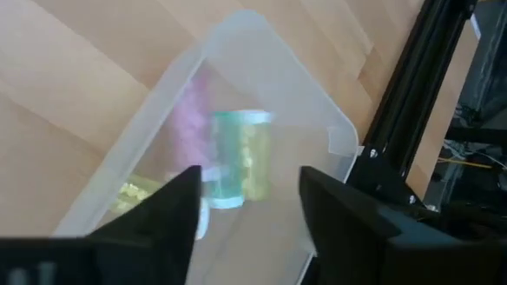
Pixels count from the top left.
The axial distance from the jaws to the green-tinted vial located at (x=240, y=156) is 9 cm.
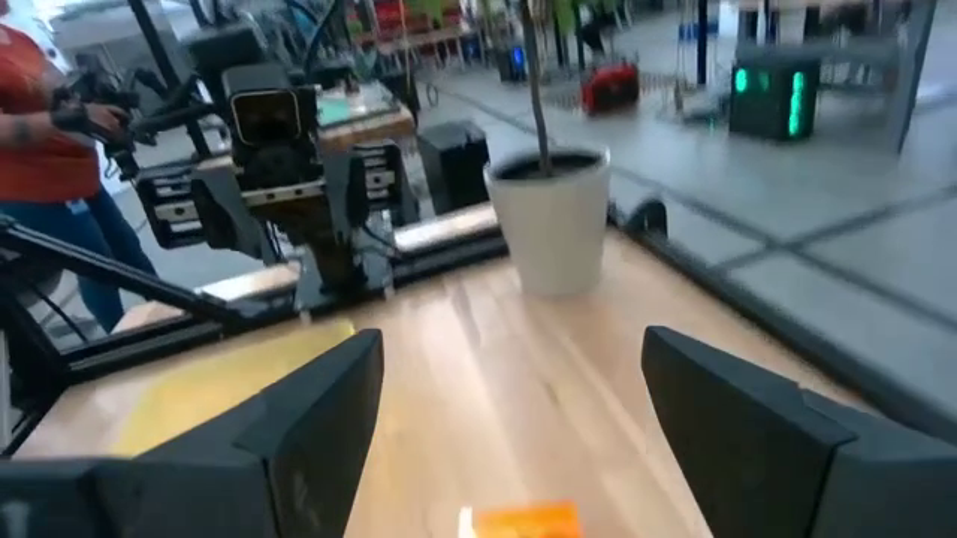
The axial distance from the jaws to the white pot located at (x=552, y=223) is 37 cm.
